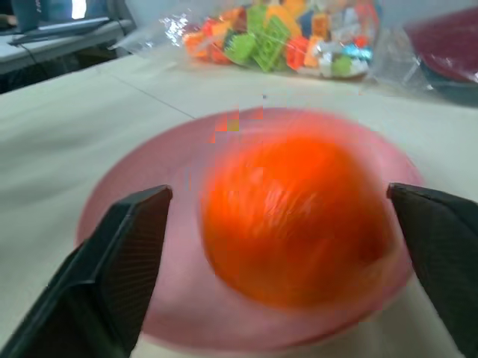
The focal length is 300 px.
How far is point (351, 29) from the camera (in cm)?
33.9
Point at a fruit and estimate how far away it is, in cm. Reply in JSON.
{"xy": [297, 236], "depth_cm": 8.8}
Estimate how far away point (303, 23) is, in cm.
36.0
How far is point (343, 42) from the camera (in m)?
0.330
